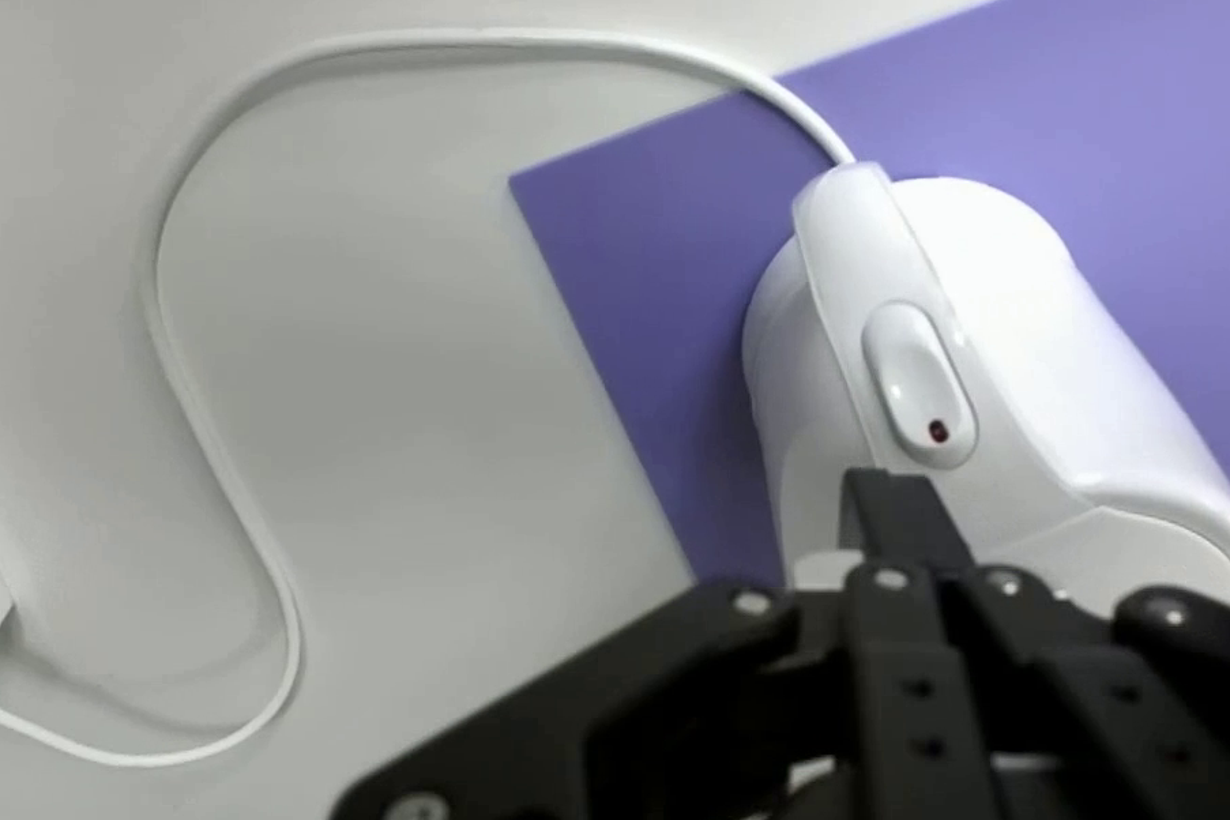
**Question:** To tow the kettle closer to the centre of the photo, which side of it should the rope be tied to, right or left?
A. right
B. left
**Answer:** B.

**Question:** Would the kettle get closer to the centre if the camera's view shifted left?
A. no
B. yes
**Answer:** A.

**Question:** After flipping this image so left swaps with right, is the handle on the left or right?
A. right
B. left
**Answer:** B.

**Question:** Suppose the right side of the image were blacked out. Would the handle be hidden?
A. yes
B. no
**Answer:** A.

